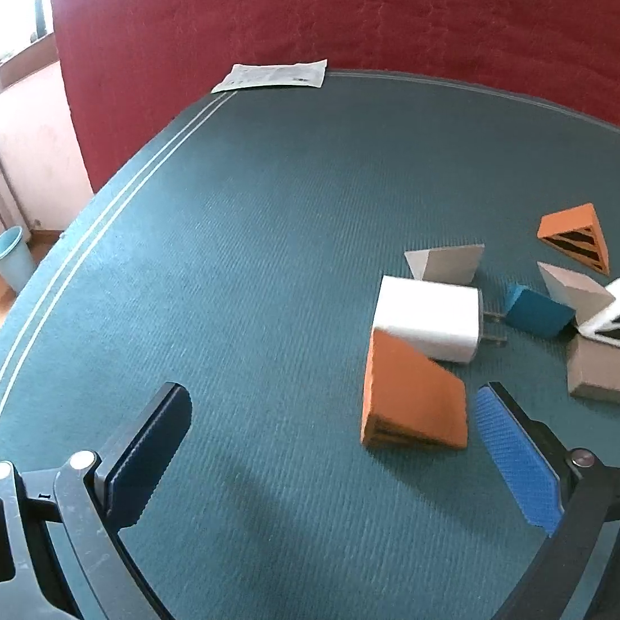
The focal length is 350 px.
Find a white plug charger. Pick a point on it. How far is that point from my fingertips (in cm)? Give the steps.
Where the fingertips would meet: at (335, 369), depth ~ 13.1 cm
White plug charger: at (425, 319), depth ~ 14.1 cm
Forward = object depth - fingertip depth = 14.1 - 13.1 = 1.0 cm
Right of the fingertips ~ 3.8 cm
Down from the fingertips ~ -1.8 cm
Total distance = sqrt(forward**2 + right**2 + down**2) = sqrt(1.0**2 + 3.8**2 + (-1.8)**2) = 4.3 cm
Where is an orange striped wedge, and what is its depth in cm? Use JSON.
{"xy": [577, 235], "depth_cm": 18.9}
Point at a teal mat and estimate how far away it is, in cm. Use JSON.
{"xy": [249, 226], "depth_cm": 21.8}
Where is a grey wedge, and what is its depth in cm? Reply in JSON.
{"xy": [445, 262], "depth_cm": 17.1}
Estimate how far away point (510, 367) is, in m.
0.15
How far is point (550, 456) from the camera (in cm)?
6.3
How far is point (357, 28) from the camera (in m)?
0.43
